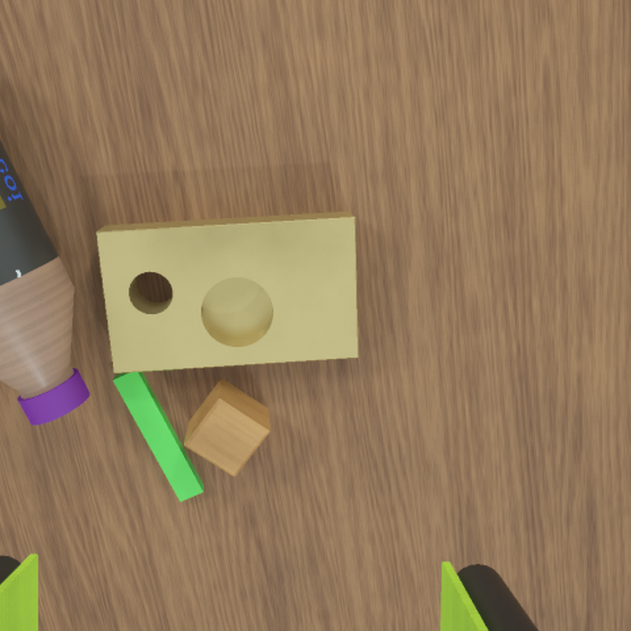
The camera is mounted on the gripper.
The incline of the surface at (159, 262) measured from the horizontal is 0 deg.
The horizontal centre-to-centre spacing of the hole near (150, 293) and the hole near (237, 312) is 1.6 in.
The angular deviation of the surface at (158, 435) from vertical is 90 deg.
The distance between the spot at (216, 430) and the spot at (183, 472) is 1.8 in.
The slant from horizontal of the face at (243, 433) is 0 deg.
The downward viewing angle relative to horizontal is 74 deg.
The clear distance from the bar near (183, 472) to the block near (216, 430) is 0.4 in.
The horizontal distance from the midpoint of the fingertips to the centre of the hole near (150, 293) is 1.8 in.
